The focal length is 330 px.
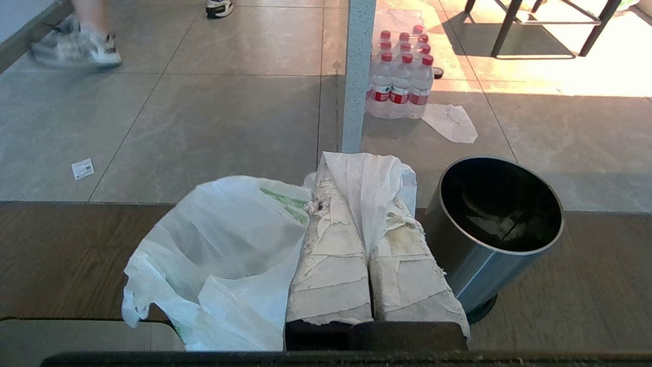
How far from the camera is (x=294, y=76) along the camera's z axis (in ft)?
4.249

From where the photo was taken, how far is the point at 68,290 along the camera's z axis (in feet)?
2.454

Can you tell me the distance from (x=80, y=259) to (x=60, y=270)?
4.3 cm

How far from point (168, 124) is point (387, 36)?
0.793 m

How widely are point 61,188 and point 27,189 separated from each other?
0.095 m

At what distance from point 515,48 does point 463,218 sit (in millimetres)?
1230

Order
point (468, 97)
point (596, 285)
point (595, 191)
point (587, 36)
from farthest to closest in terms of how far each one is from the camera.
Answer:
point (587, 36), point (468, 97), point (595, 191), point (596, 285)

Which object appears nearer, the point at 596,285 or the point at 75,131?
the point at 596,285

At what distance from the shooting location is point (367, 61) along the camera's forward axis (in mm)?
581

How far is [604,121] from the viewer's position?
117.9cm

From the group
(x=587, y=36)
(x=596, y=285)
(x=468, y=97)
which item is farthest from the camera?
(x=587, y=36)

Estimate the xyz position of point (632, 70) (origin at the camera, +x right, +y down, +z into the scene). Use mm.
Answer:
(1313, -492, 1403)

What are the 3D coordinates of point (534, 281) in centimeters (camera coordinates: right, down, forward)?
(50.2, 23.2, 79.2)

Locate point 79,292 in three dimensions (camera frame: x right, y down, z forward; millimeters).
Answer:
(-567, 245, 747)

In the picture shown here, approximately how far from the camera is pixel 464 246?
53.0 cm

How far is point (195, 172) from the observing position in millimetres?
973

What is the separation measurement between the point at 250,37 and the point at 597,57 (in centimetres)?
155.9

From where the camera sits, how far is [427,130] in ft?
3.675

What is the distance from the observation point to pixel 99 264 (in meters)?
0.789

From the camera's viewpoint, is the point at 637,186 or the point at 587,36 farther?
the point at 587,36

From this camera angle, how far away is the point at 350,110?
0.665 m

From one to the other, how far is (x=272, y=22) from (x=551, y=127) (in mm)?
1279

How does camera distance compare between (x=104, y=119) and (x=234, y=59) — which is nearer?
(x=104, y=119)
